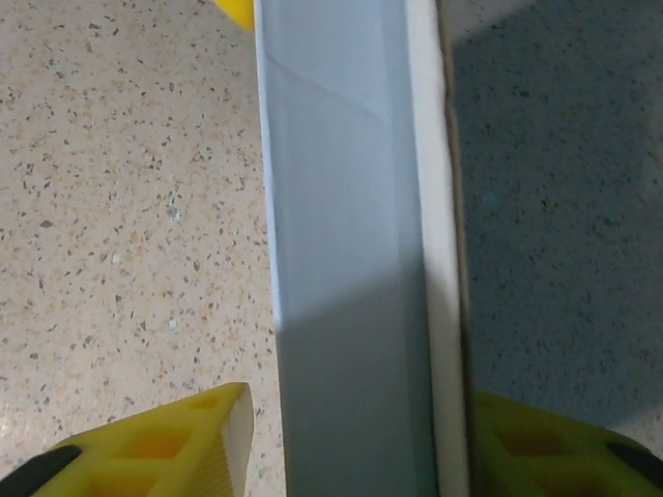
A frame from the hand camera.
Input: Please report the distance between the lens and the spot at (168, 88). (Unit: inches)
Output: The camera is 7.9 in from the spot at (168, 88).
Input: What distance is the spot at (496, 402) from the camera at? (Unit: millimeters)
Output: Looks like 78 mm.
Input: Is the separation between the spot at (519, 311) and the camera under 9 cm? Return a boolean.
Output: False
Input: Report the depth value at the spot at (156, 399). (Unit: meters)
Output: About 0.193 m.
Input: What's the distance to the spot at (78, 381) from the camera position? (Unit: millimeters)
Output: 189 mm or so.
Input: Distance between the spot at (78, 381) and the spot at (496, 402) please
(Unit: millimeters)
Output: ~191 mm
